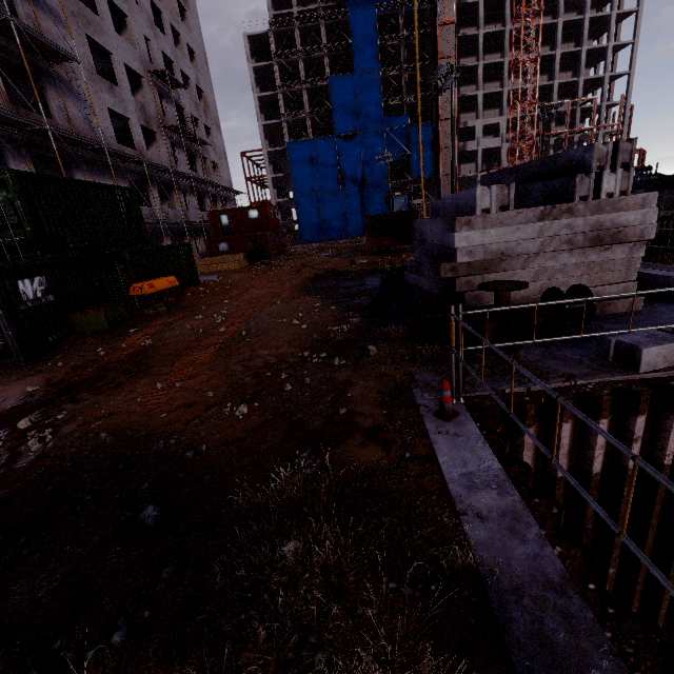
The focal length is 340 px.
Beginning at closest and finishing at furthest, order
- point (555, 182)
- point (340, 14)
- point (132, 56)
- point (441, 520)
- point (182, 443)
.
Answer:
point (441, 520) → point (182, 443) → point (555, 182) → point (132, 56) → point (340, 14)

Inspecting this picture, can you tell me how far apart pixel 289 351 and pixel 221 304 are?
642 centimetres

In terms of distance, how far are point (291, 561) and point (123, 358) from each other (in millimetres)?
8251

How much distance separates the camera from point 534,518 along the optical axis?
2.91 metres

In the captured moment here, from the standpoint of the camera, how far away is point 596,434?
15.3 feet

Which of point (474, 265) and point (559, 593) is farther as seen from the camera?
point (474, 265)

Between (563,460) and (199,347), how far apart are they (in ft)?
26.3

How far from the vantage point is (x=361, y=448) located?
158 inches

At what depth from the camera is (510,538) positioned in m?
2.72

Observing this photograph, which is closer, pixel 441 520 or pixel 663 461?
pixel 441 520

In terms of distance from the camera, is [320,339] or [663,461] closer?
[663,461]

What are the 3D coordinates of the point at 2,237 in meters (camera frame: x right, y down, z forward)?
(-10.16, -3.02, 10.24)

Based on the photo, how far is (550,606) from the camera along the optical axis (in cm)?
224

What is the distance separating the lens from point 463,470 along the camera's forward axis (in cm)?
349

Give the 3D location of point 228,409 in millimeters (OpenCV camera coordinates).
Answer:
(-1725, 1141, 5332)

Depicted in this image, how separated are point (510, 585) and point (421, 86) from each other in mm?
71938

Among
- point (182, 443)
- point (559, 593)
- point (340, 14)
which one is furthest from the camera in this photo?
point (340, 14)

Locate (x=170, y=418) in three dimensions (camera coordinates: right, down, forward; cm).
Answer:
(-266, 130, 538)

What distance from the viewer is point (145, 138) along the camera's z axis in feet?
96.4

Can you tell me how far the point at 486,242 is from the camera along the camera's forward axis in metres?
6.89

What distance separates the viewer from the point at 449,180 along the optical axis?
183 feet

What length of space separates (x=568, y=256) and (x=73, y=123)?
2554cm

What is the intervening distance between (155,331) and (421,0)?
65.9m
